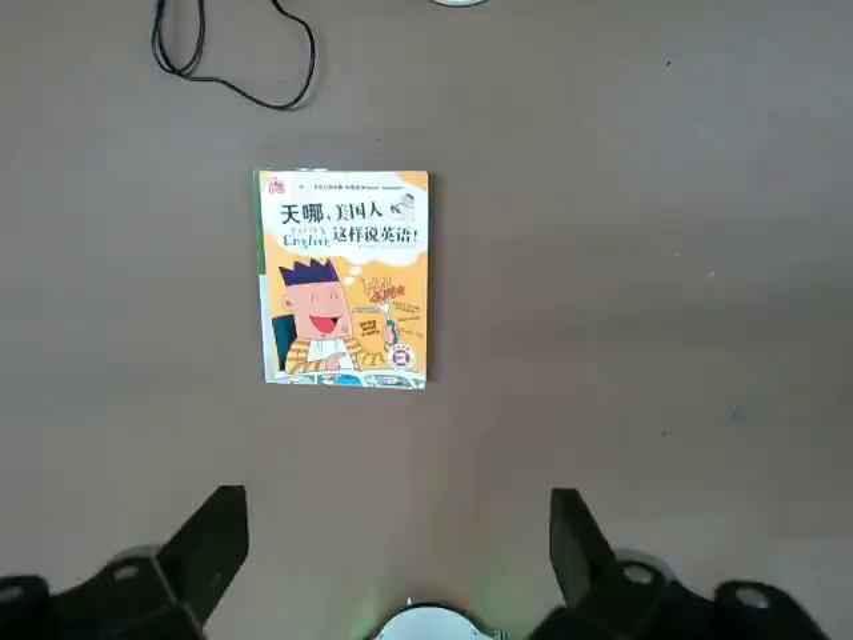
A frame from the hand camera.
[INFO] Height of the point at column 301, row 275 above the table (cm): 2.1
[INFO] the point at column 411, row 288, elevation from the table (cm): 2.3
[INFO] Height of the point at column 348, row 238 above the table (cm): 2.3
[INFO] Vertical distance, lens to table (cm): 57.6
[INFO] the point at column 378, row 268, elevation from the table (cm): 2.3
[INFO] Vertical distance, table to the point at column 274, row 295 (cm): 2.0
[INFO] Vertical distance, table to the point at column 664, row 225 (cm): 0.0
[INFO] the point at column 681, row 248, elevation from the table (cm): 0.0
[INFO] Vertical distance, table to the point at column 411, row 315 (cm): 2.2
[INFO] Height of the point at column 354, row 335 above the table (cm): 2.1
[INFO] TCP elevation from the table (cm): 43.8
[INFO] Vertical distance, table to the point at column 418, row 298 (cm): 2.2
